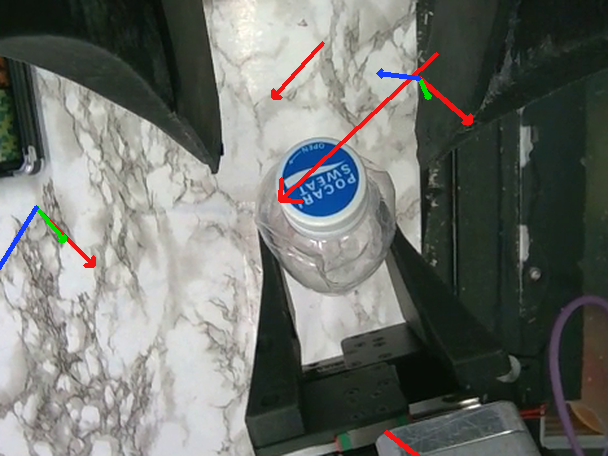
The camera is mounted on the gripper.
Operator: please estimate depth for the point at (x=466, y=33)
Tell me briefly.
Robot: The camera is 101 millimetres from the point at (x=466, y=33).
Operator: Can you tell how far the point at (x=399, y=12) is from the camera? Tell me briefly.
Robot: It's about 484 millimetres away.
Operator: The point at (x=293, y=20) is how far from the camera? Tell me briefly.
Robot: The depth is 488 millimetres.
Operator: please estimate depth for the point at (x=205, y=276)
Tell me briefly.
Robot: Approximately 527 millimetres.
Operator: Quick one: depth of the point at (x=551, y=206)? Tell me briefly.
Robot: I'd say 501 millimetres.
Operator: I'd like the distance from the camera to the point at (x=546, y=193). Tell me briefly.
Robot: It's roughly 499 millimetres from the lens.
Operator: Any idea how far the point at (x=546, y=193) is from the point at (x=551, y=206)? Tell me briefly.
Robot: 14 millimetres
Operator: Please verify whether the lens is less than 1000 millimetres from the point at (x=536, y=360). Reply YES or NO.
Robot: YES
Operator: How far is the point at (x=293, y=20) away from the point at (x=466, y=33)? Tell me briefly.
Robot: Roughly 422 millimetres in a straight line.
